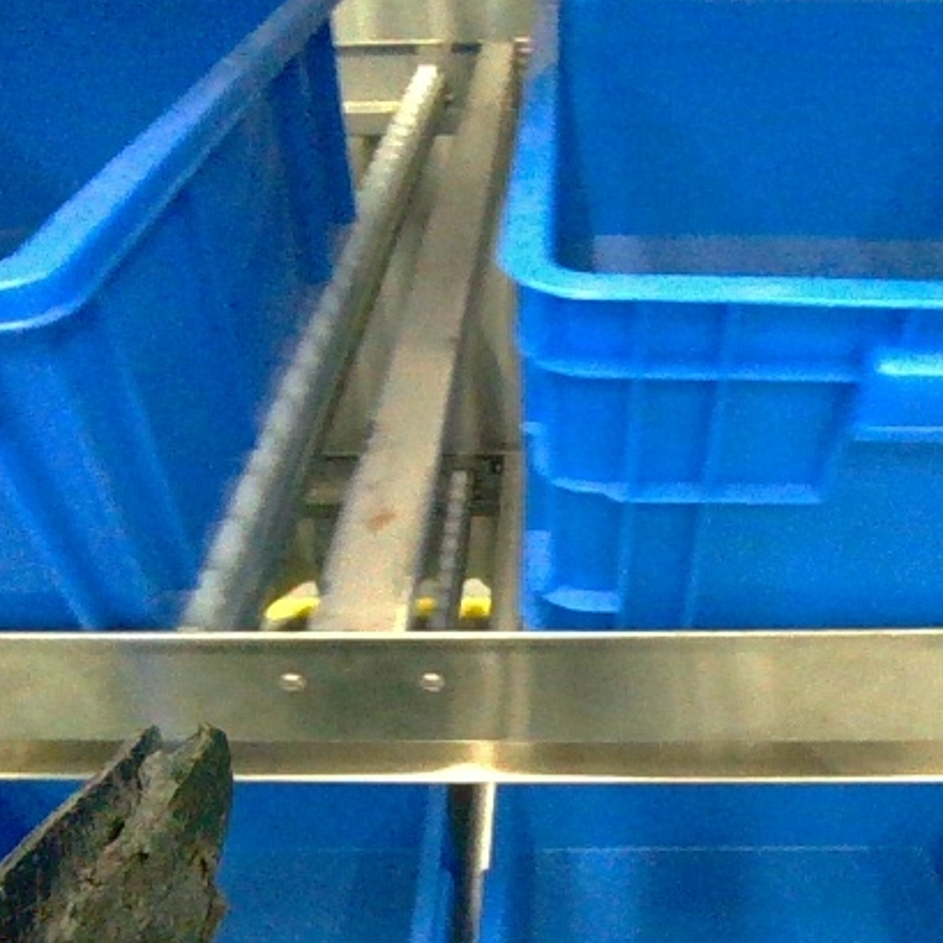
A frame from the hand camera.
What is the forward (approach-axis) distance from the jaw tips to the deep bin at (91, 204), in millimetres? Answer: about 249 mm
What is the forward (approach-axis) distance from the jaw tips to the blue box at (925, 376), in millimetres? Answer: about 196 mm
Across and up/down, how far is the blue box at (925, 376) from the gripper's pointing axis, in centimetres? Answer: right 10.2 cm, down 2.2 cm
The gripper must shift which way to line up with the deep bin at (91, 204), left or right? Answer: left
